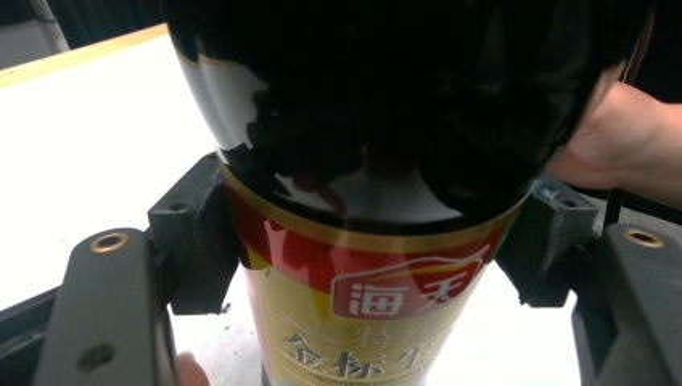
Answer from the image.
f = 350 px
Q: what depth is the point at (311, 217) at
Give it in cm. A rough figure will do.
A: I'd estimate 6 cm.
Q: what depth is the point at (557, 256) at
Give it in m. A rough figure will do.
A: I'd estimate 0.08 m.
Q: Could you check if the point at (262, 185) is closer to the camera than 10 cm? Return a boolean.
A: true
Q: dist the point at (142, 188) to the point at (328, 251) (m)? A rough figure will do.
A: ~0.30 m
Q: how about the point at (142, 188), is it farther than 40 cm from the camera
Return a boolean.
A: false
